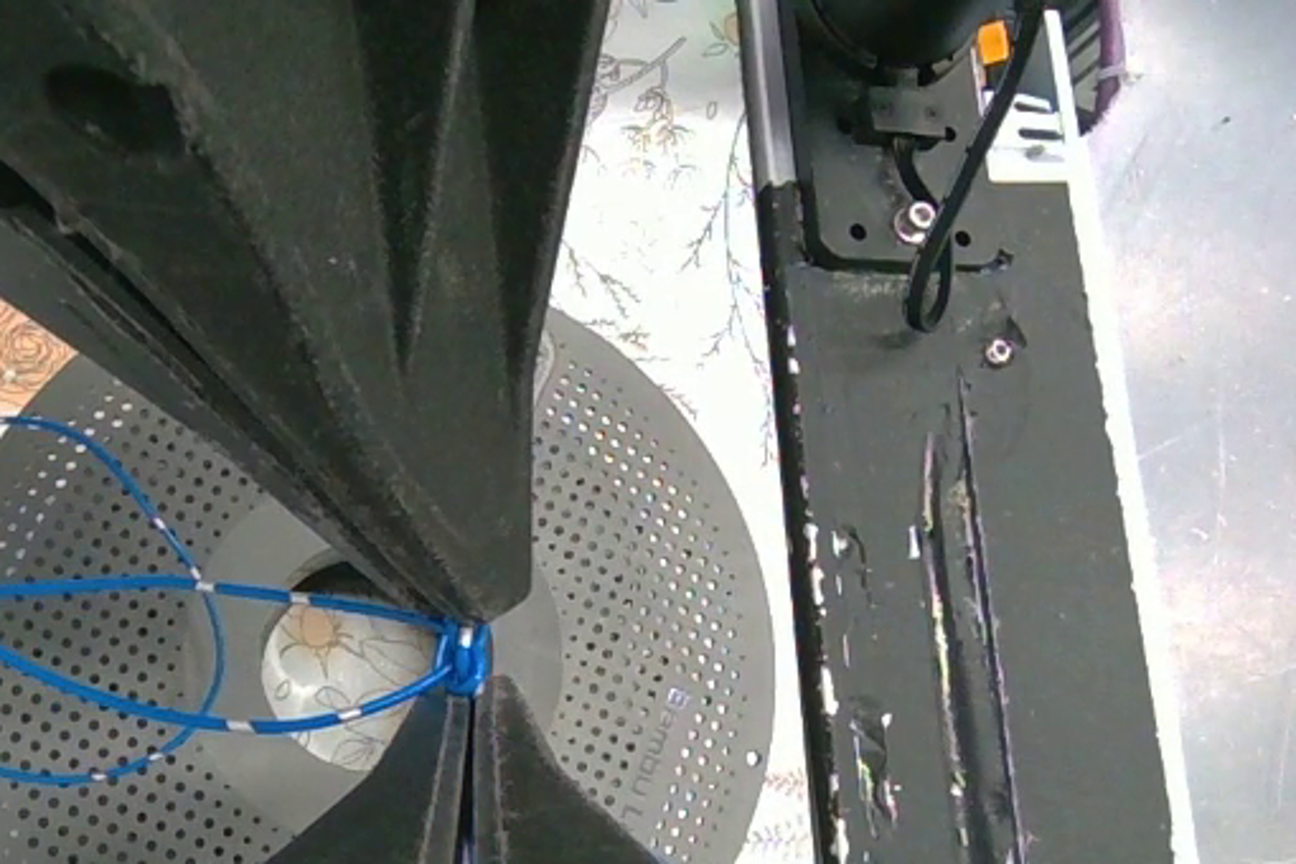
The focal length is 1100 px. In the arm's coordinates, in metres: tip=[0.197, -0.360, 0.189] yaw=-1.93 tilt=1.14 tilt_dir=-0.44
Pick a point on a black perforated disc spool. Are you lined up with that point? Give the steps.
Black perforated disc spool: pixel (631, 646)
Spot straight below the gripper: (371, 776)
Error right in the image ≈ 0.058 m
Error up in the image ≈ 0.028 m
Image right, in the arm's axes = (cos(yaw), sin(yaw)) = (cos(-1.93), sin(-1.93)) = (-0.352, -0.936)
Image up, in the arm's axes = (-sin(yaw), cos(yaw)) = (0.936, -0.352)
Move = error right * image right + error up * image up = 0.058 * (-0.352, -0.936) + 0.028 * (0.936, -0.352) = (0.006, -0.064) m
Goal = tip + move = (0.197, -0.360) + (0.006, -0.064) = (0.203, -0.424) m
Distance to move = sqrt(0.006^2 + (-0.064)^2) = 0.064 m
Lined up (within 0.02 m)? 0.064 >= 0.02, so no
